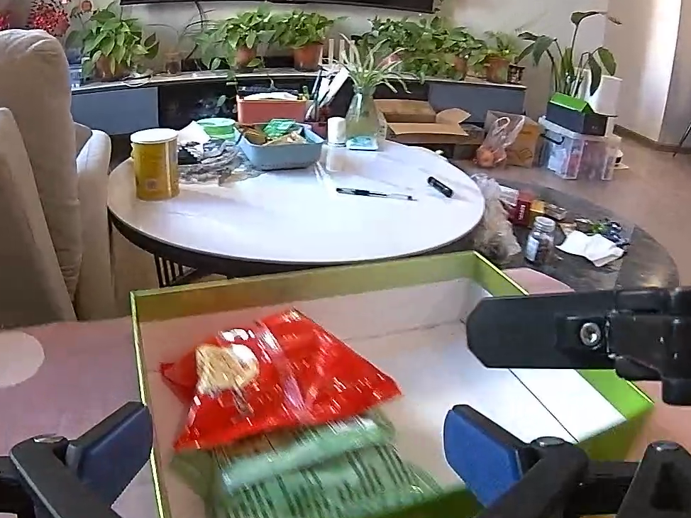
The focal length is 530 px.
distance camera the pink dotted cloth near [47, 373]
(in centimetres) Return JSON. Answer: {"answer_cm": 36.6}
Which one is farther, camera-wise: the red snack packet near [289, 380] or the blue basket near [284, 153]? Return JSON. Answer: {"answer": "blue basket"}
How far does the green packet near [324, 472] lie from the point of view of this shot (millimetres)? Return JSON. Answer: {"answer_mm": 250}
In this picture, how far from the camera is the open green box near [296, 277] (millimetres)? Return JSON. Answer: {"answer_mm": 371}
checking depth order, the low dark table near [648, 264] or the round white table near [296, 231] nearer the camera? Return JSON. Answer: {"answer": "round white table"}
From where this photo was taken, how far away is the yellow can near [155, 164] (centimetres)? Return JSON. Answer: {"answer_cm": 90.1}
